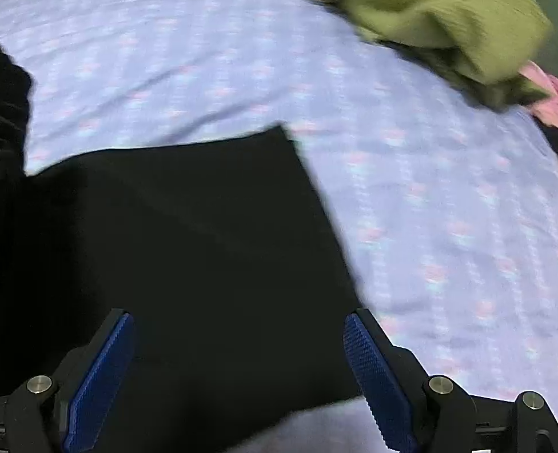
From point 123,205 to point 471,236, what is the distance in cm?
33.2

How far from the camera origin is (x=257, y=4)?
0.545 metres

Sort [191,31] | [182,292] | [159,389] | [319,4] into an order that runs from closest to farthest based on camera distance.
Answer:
[159,389], [182,292], [191,31], [319,4]

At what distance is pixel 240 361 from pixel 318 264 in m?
0.099

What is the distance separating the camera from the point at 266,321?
251mm

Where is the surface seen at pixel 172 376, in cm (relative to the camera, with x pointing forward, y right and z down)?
(21.9, -7.1, 10.4)

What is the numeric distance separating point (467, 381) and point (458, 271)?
102mm

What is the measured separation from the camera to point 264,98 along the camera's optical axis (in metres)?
0.391

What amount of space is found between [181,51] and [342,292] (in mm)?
385

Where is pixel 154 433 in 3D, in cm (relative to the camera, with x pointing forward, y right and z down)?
(20.2, -8.2, 14.5)

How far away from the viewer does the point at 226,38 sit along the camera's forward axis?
18.14 inches

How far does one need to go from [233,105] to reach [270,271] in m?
0.208

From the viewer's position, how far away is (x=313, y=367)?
236mm

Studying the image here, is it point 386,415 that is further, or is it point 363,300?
point 363,300

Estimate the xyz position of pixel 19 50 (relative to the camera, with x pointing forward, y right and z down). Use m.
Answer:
(0.433, -0.447, -0.310)

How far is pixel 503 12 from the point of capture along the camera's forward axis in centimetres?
36.6

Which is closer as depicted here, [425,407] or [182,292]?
[425,407]

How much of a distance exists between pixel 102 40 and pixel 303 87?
1.070 ft

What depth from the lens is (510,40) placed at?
36.2cm

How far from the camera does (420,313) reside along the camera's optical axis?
10.77 inches

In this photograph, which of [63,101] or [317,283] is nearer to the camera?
[317,283]

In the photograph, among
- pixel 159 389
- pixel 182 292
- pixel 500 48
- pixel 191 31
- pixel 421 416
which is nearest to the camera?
pixel 421 416

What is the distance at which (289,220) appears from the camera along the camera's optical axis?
0.982 feet
